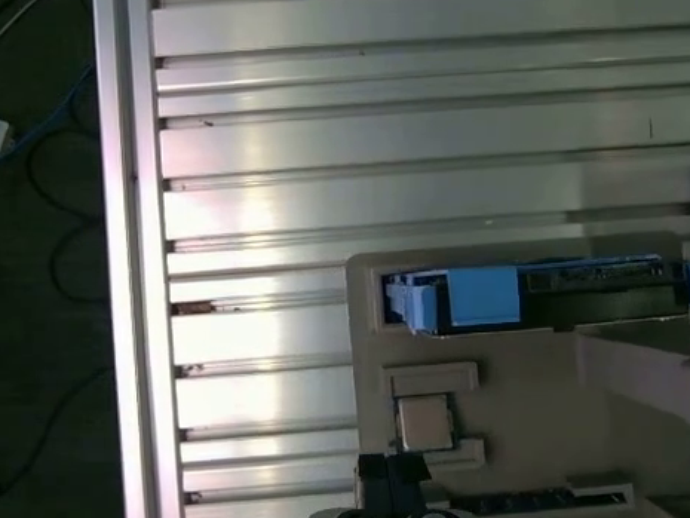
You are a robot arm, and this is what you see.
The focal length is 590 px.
Operator: Does the spot at pixel column 14, row 150 appear deeper in the image than the spot at pixel column 248, row 407?
Robot: yes
Operator: Does the spot at pixel column 27, row 57 appear deeper in the image than the spot at pixel column 303, row 264?
Robot: yes
Operator: What is the direct line distance between the spot at pixel column 163, row 112 and the spot at pixel column 248, row 407? Answer in inches.
Robot: 7.8 inches
Operator: Compute the depth of the spot at pixel column 204, row 172 in camera coordinates. Answer in inches.
Robot: 15.0 inches
Operator: dist the spot at pixel column 14, row 150 to the spot at pixel column 377, row 211? Answer in inches.
Robot: 43.6 inches
Operator: distance from camera to the spot at pixel column 163, row 112? Answer in inches.
Robot: 15.0 inches
